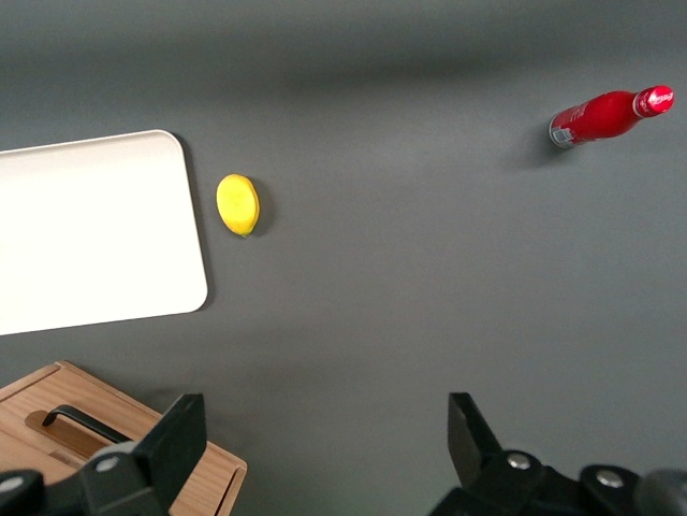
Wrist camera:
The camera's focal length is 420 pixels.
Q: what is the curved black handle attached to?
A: the wooden box
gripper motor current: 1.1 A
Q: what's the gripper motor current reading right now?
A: 1.1 A
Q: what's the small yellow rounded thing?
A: looks like a lemon
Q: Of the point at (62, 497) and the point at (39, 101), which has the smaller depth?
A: point at (62, 497)
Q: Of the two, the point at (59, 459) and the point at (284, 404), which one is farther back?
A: point at (284, 404)
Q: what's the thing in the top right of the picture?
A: a red bottle
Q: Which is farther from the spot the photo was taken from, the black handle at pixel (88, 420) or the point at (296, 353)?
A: point at (296, 353)
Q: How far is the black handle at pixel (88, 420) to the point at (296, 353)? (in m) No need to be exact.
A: 0.29
